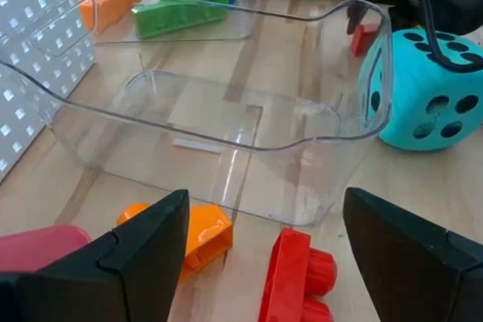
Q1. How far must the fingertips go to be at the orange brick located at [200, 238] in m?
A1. ~0.111 m.

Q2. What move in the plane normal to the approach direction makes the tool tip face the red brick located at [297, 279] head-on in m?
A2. Right 0.023 m; down 0.082 m.

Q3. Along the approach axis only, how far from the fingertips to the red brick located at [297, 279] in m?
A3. ~0.054 m.

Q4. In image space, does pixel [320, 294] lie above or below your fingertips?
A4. Below.

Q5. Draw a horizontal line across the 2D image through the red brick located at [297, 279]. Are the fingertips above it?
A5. Yes.

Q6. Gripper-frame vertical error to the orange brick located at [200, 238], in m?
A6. Down 0.071 m.

